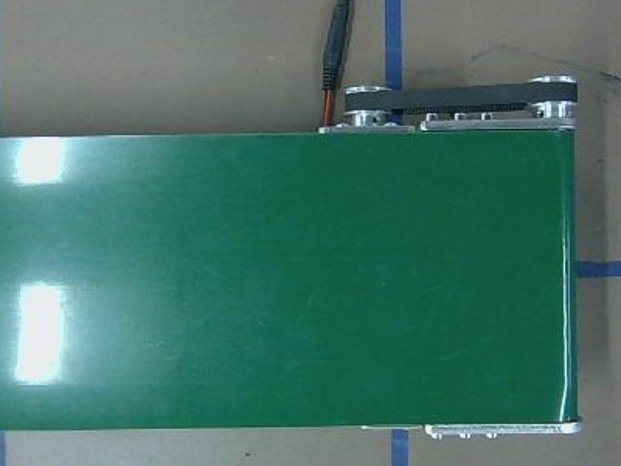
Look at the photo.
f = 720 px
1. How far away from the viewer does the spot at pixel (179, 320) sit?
About 0.375 m.
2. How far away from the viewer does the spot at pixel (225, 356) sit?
About 0.373 m.
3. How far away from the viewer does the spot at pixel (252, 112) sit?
About 0.437 m.
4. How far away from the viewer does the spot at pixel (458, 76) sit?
About 0.426 m.
